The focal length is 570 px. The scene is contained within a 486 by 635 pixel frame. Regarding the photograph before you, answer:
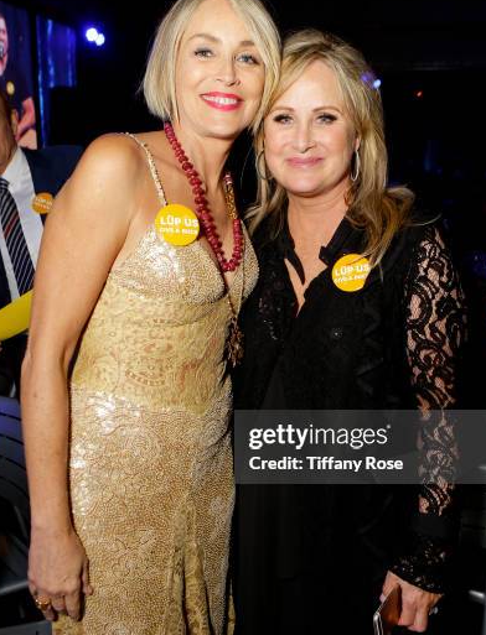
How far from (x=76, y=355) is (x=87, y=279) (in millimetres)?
236

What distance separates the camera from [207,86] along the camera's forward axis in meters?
1.40

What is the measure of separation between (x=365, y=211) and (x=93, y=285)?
2.51 feet

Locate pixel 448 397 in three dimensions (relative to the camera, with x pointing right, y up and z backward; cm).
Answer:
(52, -20, -142)

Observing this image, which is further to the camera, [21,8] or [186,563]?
[21,8]

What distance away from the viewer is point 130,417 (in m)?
1.32

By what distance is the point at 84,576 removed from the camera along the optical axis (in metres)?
1.31

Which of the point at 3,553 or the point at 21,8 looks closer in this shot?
the point at 3,553

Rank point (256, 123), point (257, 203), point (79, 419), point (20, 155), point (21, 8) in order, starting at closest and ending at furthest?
point (79, 419), point (256, 123), point (257, 203), point (20, 155), point (21, 8)

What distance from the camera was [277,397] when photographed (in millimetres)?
1578

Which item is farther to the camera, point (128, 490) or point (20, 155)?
point (20, 155)

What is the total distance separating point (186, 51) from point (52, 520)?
3.80ft

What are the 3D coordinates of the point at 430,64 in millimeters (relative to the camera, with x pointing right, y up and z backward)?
(3267, 4398, -9811)

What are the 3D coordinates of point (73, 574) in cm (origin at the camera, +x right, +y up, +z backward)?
(-38, -58, -127)

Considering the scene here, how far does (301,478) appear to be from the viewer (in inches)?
61.9

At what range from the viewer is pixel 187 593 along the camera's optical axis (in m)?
1.48

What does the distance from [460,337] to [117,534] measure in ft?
3.13

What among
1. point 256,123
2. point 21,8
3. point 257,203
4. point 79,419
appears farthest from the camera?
point 21,8

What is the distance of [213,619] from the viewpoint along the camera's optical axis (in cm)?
157

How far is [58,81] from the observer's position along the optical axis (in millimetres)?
6762

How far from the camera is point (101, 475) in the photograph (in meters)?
1.32

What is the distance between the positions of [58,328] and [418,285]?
85 cm

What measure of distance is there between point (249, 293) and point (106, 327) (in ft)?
1.49
